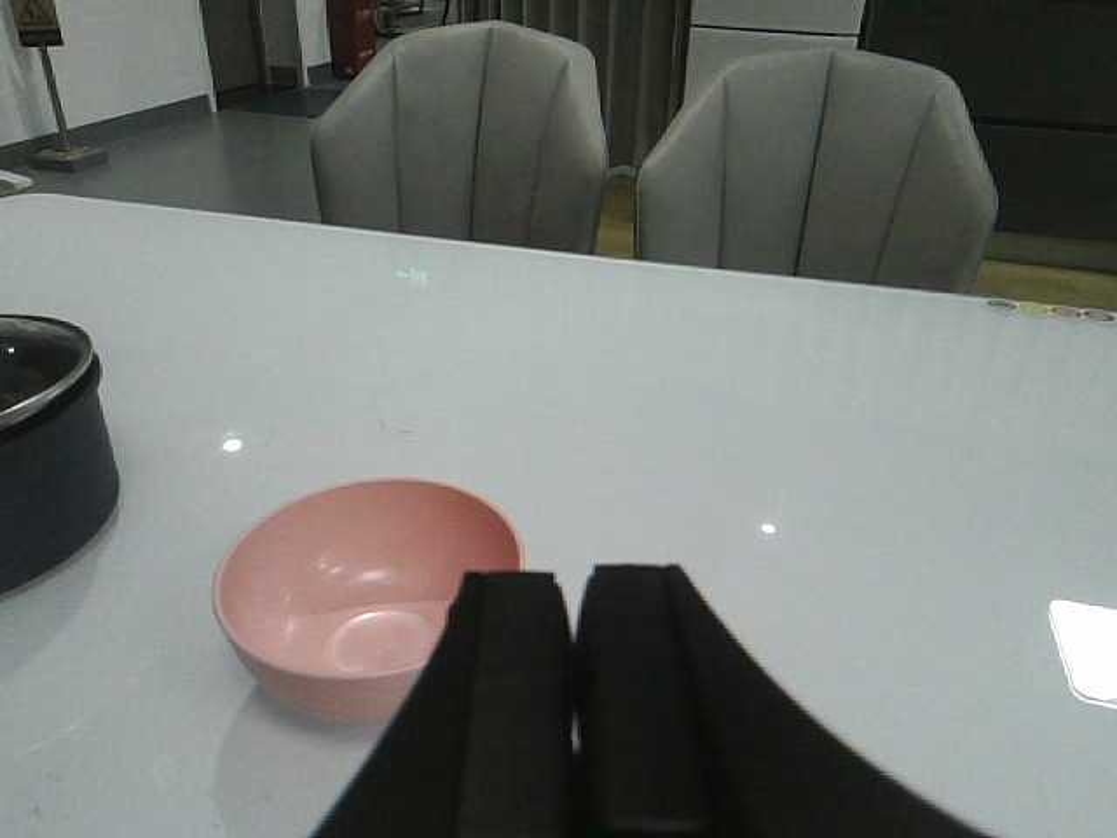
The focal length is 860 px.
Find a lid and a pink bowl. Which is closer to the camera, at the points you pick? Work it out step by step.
Lid: pixel (44, 353), depth: about 51.5 cm
Pink bowl: pixel (335, 592), depth: about 42.9 cm
Comparison: 42.9 < 51.5
Closer to the camera: pink bowl
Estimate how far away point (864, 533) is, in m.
0.51
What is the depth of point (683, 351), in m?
0.72
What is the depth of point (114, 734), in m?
0.37
